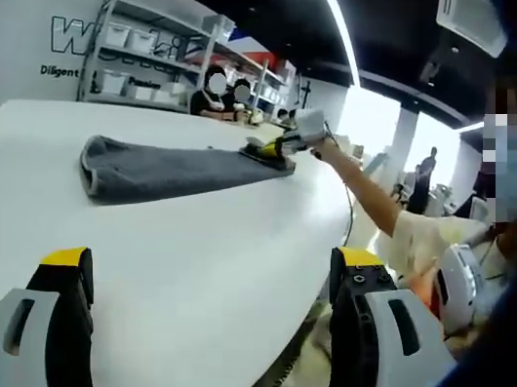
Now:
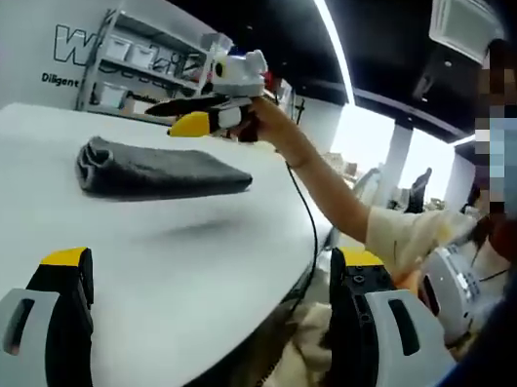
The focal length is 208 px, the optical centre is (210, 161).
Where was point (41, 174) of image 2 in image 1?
[85, 243]
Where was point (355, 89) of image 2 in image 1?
[361, 71]
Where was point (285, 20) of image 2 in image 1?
[290, 3]
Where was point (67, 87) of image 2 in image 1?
[67, 77]
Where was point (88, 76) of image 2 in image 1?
[88, 65]
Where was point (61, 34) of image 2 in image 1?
[58, 25]
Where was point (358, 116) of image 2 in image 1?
[364, 98]
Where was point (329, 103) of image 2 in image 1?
[334, 85]
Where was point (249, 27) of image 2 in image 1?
[251, 9]
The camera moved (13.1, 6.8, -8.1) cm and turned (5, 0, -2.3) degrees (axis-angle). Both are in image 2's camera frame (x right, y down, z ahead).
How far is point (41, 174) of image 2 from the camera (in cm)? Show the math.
Match in image 1: (85, 243)
Lens distortion: too large to triangulate
Depth ≈ 23.3 cm
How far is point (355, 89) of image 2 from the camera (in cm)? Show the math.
Match in image 1: (361, 71)
Lens distortion: too large to triangulate
Depth ≈ 408.2 cm
